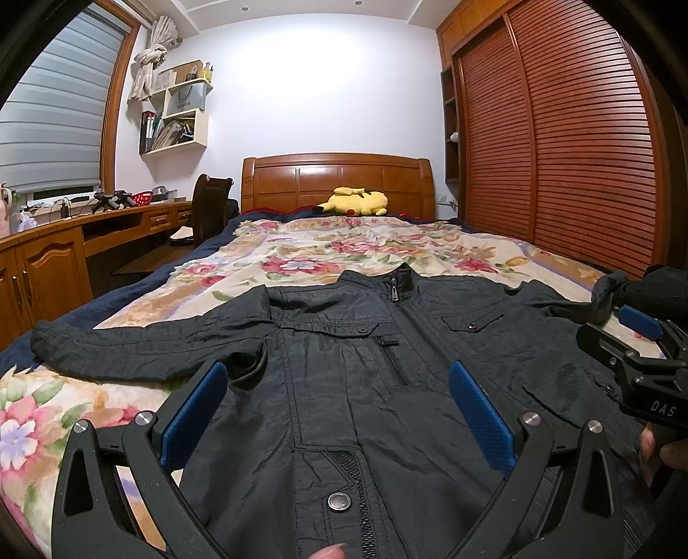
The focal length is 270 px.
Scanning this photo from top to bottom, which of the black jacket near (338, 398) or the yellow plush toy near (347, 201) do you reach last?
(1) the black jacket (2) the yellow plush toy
1
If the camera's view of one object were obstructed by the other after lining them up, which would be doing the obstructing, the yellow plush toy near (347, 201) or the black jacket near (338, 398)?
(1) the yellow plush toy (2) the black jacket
2
